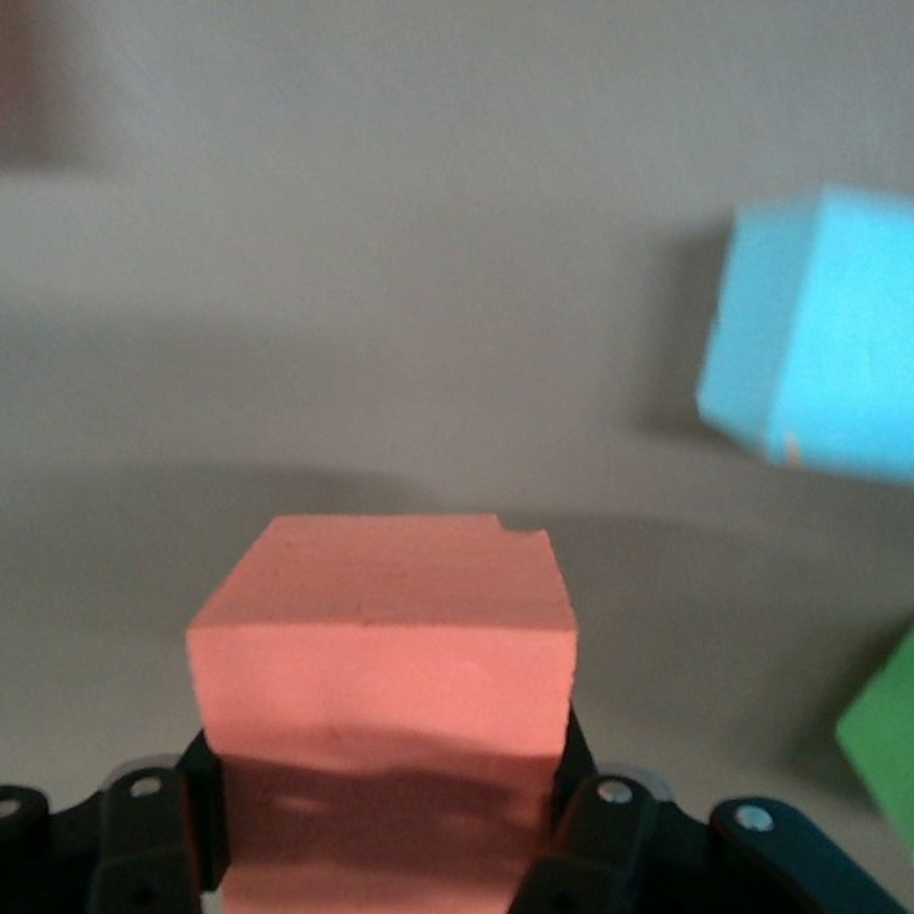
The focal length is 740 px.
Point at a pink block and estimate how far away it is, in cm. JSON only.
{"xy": [383, 661], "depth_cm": 11.1}
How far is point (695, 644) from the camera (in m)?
0.262
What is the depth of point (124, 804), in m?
0.109
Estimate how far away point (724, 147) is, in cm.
21.7
